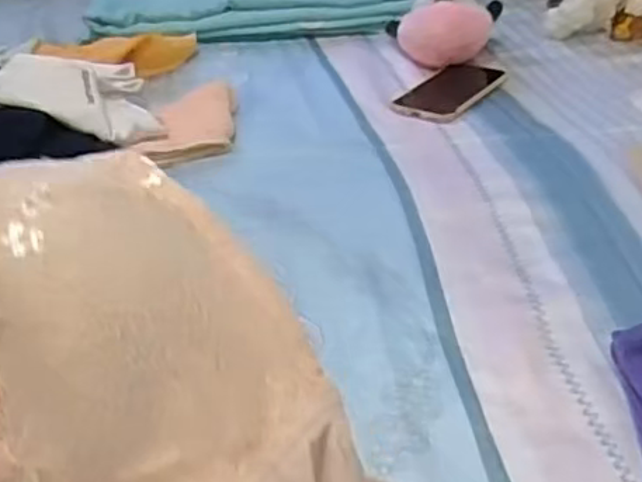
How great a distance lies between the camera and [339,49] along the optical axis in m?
1.116

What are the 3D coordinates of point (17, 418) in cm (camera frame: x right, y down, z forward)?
(-8.1, 4.7, 22.3)

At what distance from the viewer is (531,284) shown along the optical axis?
2.293ft

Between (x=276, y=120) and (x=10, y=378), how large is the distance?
0.741m

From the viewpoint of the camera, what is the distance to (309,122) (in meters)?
0.945

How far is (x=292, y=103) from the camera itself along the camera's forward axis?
38.64 inches

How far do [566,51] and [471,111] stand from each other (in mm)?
202

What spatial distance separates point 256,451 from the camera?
0.761 feet

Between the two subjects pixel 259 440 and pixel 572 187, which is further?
pixel 572 187

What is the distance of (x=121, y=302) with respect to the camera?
22.8cm

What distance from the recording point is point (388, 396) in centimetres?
60.8

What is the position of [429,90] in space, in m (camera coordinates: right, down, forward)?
(0.127, -0.179, 1.020)

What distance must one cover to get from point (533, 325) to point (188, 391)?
18.76 inches

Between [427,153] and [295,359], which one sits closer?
[295,359]

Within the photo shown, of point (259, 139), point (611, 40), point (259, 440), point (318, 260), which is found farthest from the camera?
point (611, 40)

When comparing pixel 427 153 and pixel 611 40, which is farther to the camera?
pixel 611 40

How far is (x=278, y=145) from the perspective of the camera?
0.901 meters

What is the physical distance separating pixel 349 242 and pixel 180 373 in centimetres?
53.5

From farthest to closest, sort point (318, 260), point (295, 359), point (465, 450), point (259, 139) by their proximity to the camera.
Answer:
point (259, 139) → point (318, 260) → point (465, 450) → point (295, 359)

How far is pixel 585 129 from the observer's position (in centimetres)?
91.2

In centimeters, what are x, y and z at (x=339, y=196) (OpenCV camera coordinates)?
(1.6, -4.3, 81.8)

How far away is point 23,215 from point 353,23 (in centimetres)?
96.6

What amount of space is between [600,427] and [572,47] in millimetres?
637
